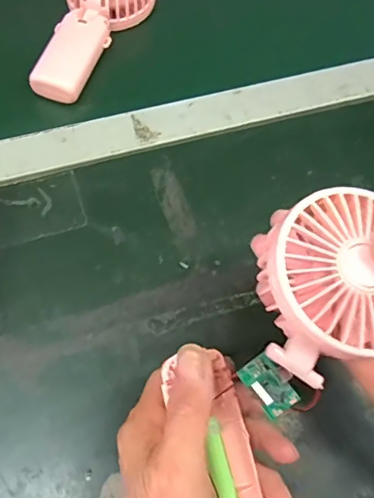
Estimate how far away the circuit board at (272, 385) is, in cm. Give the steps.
Endpoints: (251, 359), (291, 409)
Real span: about 3.5 cm
Span in the image = sqrt((291 - 251)^2 + (409 - 359)^2) = 64 px
Focal length: about 490 px
Depth = focal length * real span / span in the image = 490 * 3.5 / 64 = 26.8 cm
